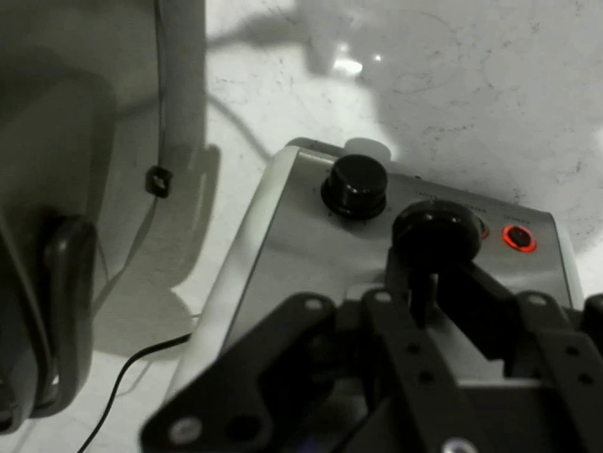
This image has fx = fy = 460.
Input: Where in the image do you see a silver toaster, and how far from the camera (in millimetres)? It may not be in the frame, in which case answer 'skip'.
Output: (306,251), 185 mm
Input: Does the gap between the lens and the spot at pixel (337,295) exceed 70 mm? Return a boolean.
Output: True
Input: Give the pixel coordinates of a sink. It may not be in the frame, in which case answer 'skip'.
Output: skip
Input: How far away does the spot at pixel (113,379) sit from the point where this was shot? In millimetres, please. Roughly is fine.
Output: 574 mm.
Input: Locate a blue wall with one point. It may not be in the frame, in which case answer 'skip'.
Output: skip
Input: Give a pixel on a black dial, and its distance along the optical axis in millimetres. It may not be in the frame, in which case answer 'skip'.
Output: (355,186), 191 mm
